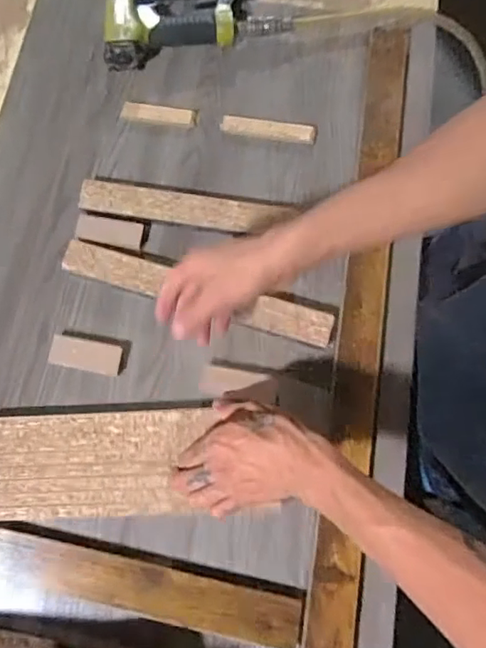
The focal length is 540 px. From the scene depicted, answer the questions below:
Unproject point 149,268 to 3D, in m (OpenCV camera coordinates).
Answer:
(-0.111, -0.067, 0.603)

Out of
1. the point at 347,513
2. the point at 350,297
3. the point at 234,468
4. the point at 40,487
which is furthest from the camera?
the point at 350,297

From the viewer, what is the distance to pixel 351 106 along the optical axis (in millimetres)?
672

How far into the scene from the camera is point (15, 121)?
663mm

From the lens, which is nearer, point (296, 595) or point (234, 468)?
point (234, 468)

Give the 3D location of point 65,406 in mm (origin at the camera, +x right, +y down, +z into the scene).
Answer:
(-200, 87, 589)

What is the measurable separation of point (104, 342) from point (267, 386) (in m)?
0.185

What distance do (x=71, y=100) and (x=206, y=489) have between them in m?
0.514

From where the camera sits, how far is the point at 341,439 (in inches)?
23.68

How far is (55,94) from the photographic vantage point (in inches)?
26.34

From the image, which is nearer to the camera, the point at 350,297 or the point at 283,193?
the point at 350,297

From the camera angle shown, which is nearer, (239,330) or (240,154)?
(239,330)

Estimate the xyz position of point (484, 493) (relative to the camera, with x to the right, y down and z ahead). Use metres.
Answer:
(0.172, 0.119, 0.447)

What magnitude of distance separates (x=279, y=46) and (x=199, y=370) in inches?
17.54

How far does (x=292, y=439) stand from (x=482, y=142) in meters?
0.277

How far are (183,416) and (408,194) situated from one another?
30.9 centimetres

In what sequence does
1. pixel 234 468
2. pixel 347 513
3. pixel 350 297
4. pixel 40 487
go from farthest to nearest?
pixel 350 297 → pixel 40 487 → pixel 234 468 → pixel 347 513

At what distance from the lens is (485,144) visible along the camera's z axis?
0.424m

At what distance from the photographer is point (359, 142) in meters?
0.664

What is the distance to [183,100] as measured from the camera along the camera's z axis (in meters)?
0.668

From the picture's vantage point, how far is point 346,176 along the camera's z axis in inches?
26.63

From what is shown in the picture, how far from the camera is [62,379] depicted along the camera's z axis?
1.970 feet

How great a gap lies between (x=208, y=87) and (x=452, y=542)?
55.8 centimetres
